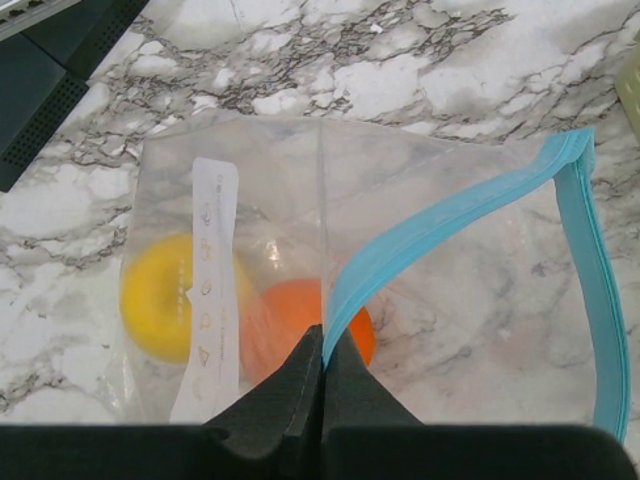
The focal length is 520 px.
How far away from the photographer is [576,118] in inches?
12.82

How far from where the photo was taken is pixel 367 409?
0.272 feet

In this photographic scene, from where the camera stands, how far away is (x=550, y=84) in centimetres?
33.2

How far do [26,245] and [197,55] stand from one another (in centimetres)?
18.5

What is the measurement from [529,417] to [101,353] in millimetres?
289

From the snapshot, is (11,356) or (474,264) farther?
(11,356)

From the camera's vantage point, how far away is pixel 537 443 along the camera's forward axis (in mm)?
31

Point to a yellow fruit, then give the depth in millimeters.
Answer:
(164, 295), 282 millimeters

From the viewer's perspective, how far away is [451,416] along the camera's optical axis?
312 mm

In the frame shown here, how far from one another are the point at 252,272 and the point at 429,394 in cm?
14.1

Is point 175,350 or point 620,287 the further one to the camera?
point 620,287

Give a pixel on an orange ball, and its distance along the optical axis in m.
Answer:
[285,325], 0.263 m

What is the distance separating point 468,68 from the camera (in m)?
0.344

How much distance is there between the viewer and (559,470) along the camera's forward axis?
3.0cm

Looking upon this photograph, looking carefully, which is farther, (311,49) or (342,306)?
(311,49)

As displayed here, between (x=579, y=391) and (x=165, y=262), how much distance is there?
0.842 ft

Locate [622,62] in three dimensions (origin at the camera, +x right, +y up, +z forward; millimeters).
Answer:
(196, 115, 325)

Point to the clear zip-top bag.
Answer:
[454, 293]

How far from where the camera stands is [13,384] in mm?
371

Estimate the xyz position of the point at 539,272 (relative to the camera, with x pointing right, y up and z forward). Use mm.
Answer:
(139, -20, 315)
